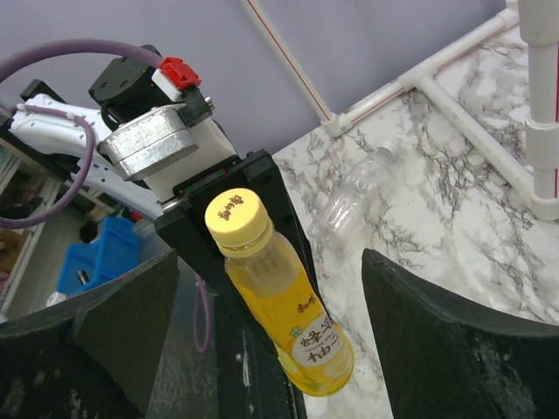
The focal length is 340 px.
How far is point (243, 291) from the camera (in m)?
0.198
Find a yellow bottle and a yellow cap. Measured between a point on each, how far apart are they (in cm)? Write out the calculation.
Yellow bottle: pixel (265, 268), depth ≈ 18.1 cm
Yellow cap: pixel (238, 220), depth ≈ 16.2 cm
Difference in the image plane ≈ 2.8 cm
Depth difference = 18.1 − 16.2 = 1.9 cm
Total distance = √(difference in the image plane² + depth difference²) = √(2.8² + 1.9²) = 3.4 cm
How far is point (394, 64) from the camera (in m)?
0.741
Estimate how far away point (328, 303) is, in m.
0.522
